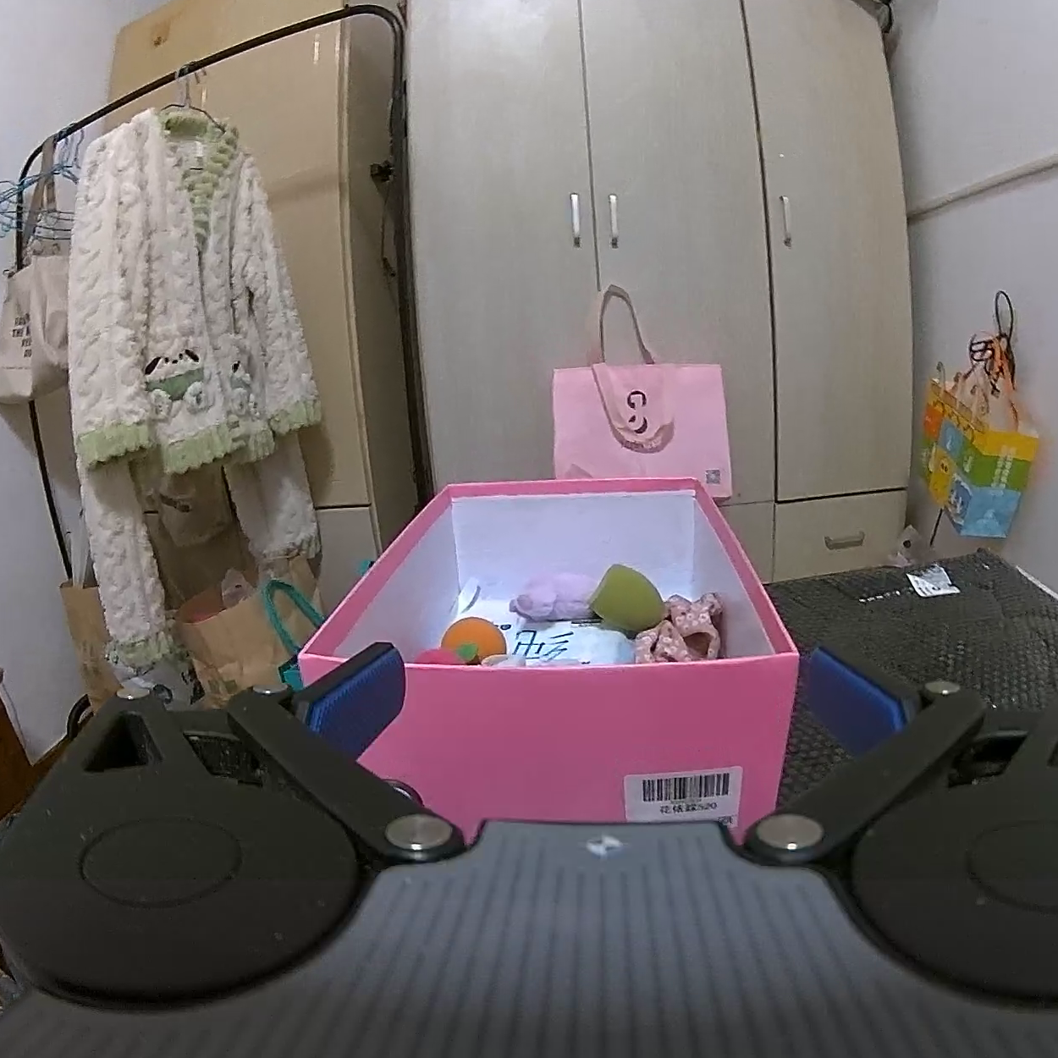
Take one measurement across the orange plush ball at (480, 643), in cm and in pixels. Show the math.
Physical size ≈ 3.7 cm
Edge pixels: (449, 627), (501, 654)
Size in pixels = √((501 − 449)² + (654 − 627)²) = 59 px
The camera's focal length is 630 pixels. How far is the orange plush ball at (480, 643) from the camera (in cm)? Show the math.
Depth = focal length × physical size / size in pixels = 630 × 3.7 / 59 = 39.5 cm
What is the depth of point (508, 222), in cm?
111.8
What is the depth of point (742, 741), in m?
0.238
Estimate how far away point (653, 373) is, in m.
1.149
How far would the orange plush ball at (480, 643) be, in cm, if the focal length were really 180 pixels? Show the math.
Depth = focal length × physical size / size in pixels = 180 × 3.7 / 59 = 11.3 cm
